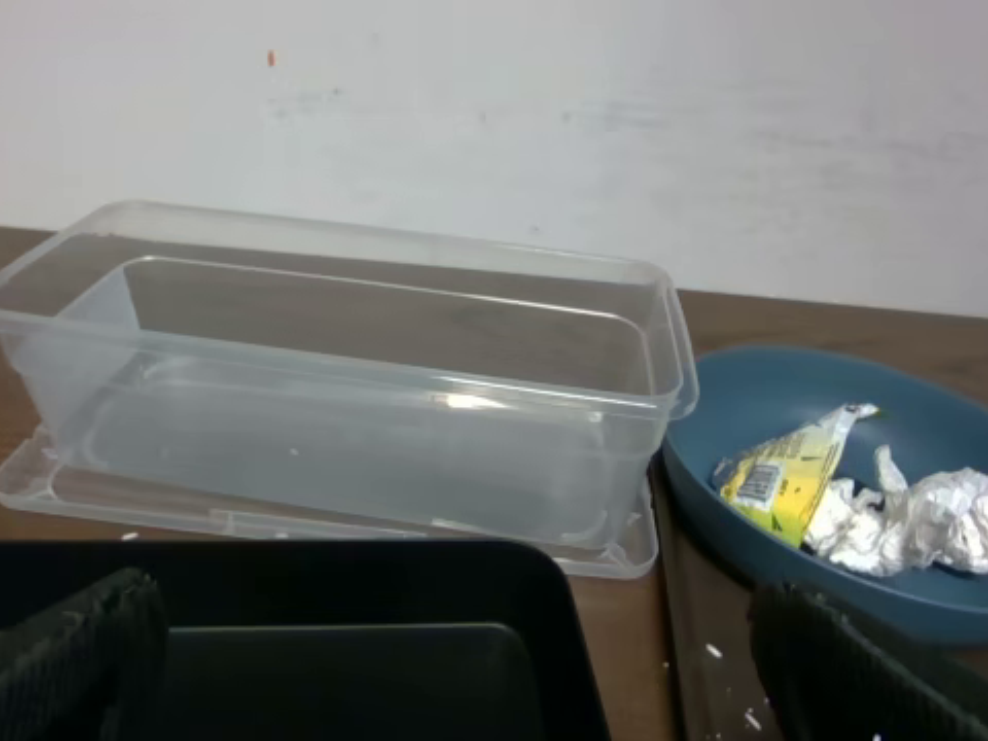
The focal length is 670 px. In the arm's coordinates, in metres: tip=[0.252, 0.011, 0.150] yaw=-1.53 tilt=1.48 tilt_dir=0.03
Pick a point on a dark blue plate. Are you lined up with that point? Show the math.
Dark blue plate: pixel (770, 387)
Spot straight below the gripper: below the picture
Offset right in the picture: about 0.210 m
Offset up in the picture: about 0.291 m
Picture right, in the arm's axes = (cos(yaw), sin(yaw)) = (cos(-1.53), sin(-1.53)) = (0.041, -0.999)
Picture up, in the arm's axes = (-sin(yaw), cos(yaw)) = (0.999, 0.041)
Move = offset right * picture right + offset up * picture up = 0.210 * (0.041, -0.999) + 0.291 * (0.999, 0.041) = (0.299, -0.198) m
New position = tip + move = (0.252, 0.011) + (0.299, -0.198) = (0.551, -0.187) m
Length of the move = sqrt(0.299^2 + (-0.198)^2) = 0.359 m
Lined up (within 0.02 m)? 0.359 >= 0.02, so no
